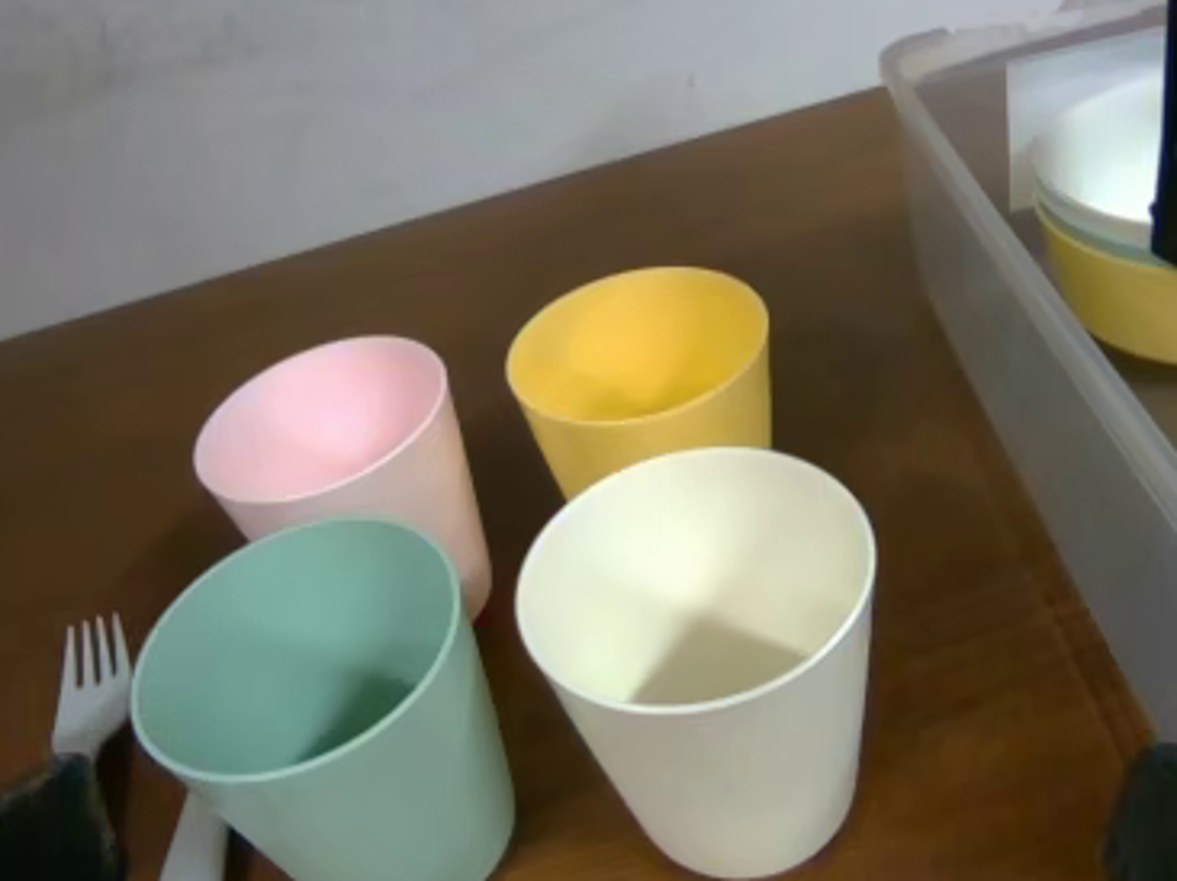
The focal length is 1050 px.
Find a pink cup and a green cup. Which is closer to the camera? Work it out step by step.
Pink cup: pixel (332, 445), depth ≈ 34.1 cm
Green cup: pixel (316, 718), depth ≈ 29.0 cm
Depths: 29.0 < 34.1
Closer: green cup
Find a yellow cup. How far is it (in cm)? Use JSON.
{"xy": [638, 358], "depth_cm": 33.7}
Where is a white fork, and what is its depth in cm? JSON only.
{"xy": [94, 647], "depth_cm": 37.6}
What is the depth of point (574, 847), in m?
0.272
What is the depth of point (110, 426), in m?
0.500
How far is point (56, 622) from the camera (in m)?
0.392
